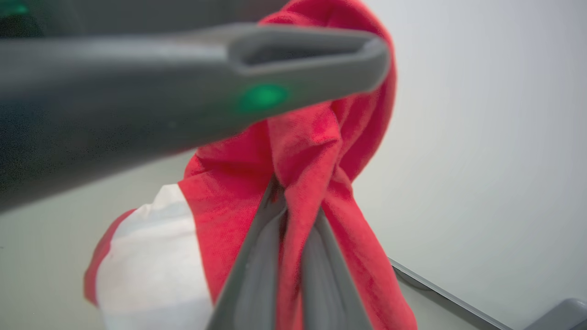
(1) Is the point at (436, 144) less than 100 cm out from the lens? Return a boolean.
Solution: true
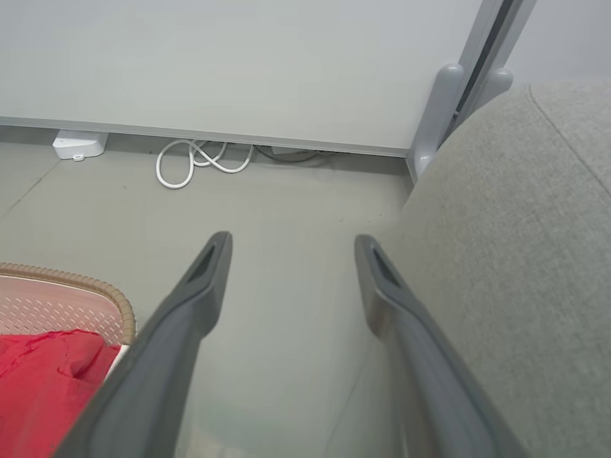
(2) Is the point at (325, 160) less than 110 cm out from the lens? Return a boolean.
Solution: true
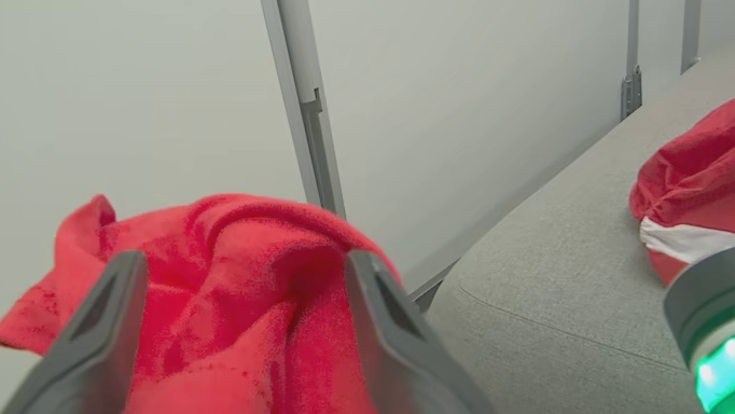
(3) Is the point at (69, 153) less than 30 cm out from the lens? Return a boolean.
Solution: false
